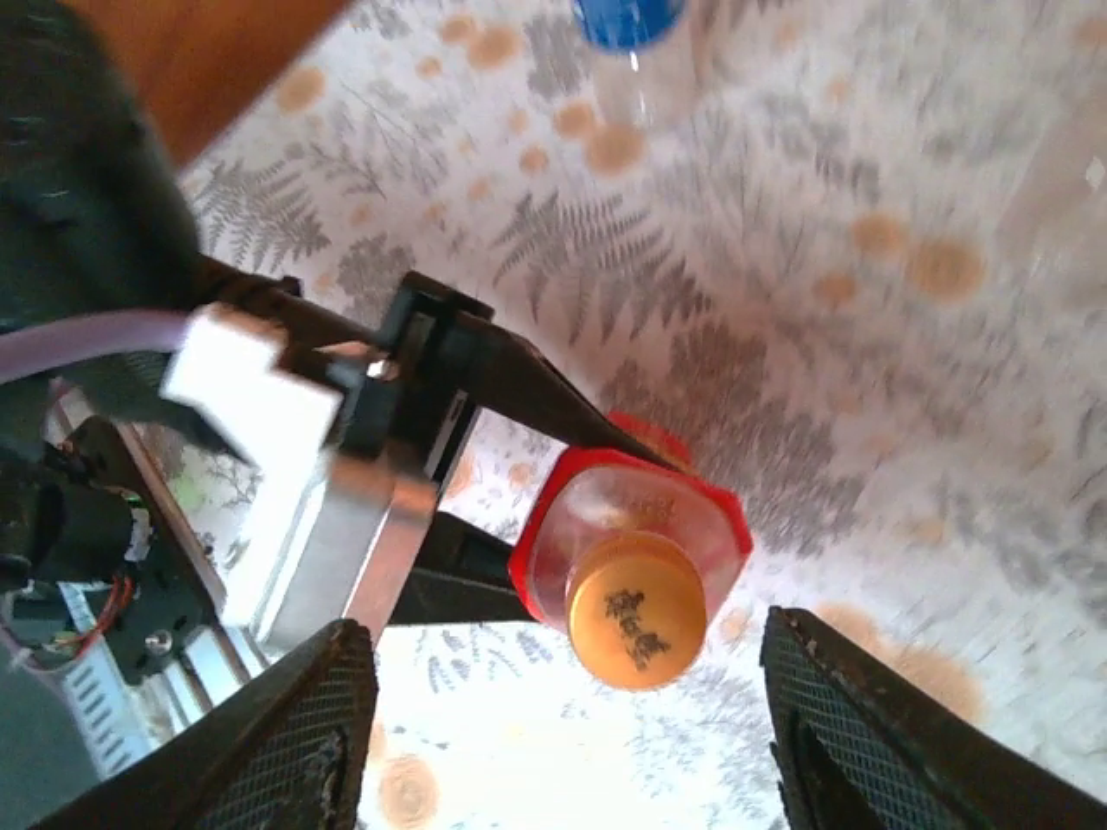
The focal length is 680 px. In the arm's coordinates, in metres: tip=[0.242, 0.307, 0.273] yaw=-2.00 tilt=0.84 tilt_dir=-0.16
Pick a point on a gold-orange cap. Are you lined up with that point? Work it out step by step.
Gold-orange cap: at (635, 606)
Spot straight below the gripper: (633, 647)
Error right in the picture ≈ 0.002 m
Error up in the picture ≈ 0.008 m
Picture right, in the arm's axes = (cos(yaw), sin(yaw)) = (cos(-2.00), sin(-2.00)) = (-0.416, -0.909)
Picture up, in the arm's axes = (-sin(yaw), cos(yaw)) = (0.909, -0.416)
Move = error right × picture right + error up × picture up = 0.002 × (-0.416, -0.909) + 0.008 × (0.909, -0.416) = (0.006, -0.005) m
Goal = tip + move = (0.242, 0.307) + (0.006, -0.005) = (0.248, 0.302) m
Distance to move = √(0.006² + (-0.005)²) = 0.008 m
Lined up (within 0.02 m)? 0.008 < 0.02, so yes
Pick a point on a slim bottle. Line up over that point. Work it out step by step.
Slim bottle: at (640, 38)
Spot straight below the gripper: (633, 647)
Error right in the picture ≈ -0.008 m
Error up in the picture ≈ 0.315 m
Picture right, in the arm's axes = (cos(yaw), sin(yaw)) = (cos(-2.00), sin(-2.00)) = (-0.416, -0.909)
Picture up, in the arm's axes = (-sin(yaw), cos(yaw)) = (0.909, -0.416)
Move = error right × picture right + error up × picture up = -0.008 × (-0.416, -0.909) + 0.315 × (0.909, -0.416) = (0.290, -0.124) m
Goal = tip + move = (0.242, 0.307) + (0.290, -0.124) = (0.532, 0.183) m
Distance to move = √(0.290² + (-0.124)²) = 0.315 m
Lined up before the move (within 0.02 m)? 0.315 ≥ 0.02, so no
